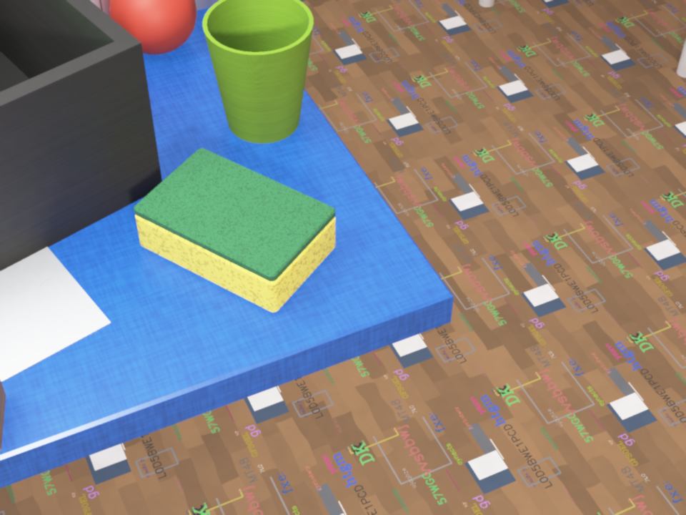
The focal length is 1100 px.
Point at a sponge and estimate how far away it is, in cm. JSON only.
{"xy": [236, 228], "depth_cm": 68.2}
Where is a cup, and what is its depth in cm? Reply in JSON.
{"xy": [264, 76], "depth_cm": 73.8}
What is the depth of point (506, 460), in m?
1.337
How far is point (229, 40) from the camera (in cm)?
78.3
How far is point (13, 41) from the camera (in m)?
0.823
